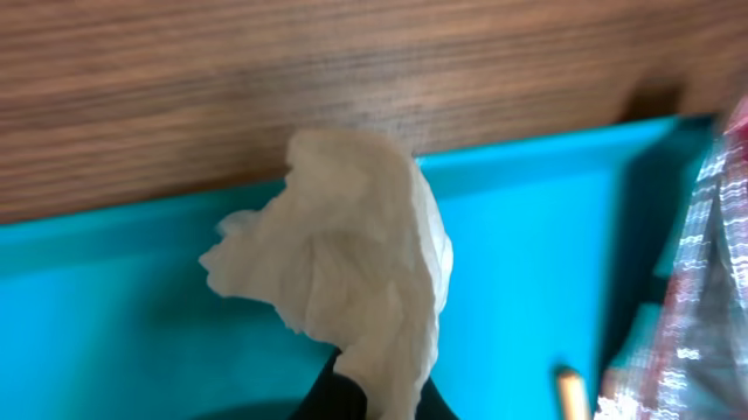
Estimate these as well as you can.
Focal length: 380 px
What is the lateral distance, with direction, from the gripper tips to the teal tray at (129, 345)? Answer in cm.
7.2 cm left
How much up or down, in end-effector terms, separates the jaws' aim from the teal tray? Answer in cm.
1.3 cm down
I want to know how far the teal tray is from the camera. Answer in cm.
approximately 11.1 cm
